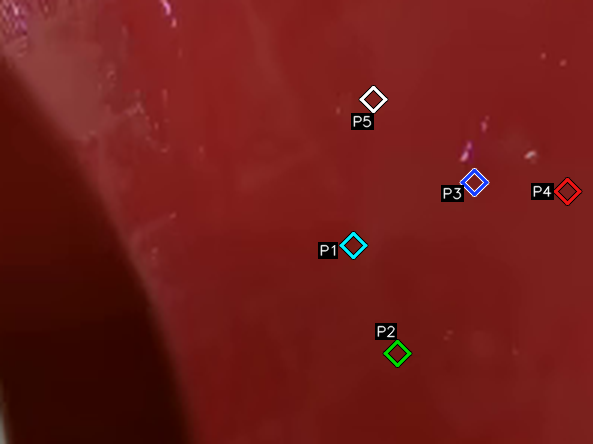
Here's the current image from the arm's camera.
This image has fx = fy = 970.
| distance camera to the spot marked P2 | 10 centimetres |
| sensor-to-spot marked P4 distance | 10 centimetres |
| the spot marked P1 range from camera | 10 centimetres |
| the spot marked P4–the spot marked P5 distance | 2 centimetres |
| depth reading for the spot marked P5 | 10 centimetres |
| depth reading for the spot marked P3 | 10 centimetres |
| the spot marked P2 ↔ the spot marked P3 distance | 2 centimetres |
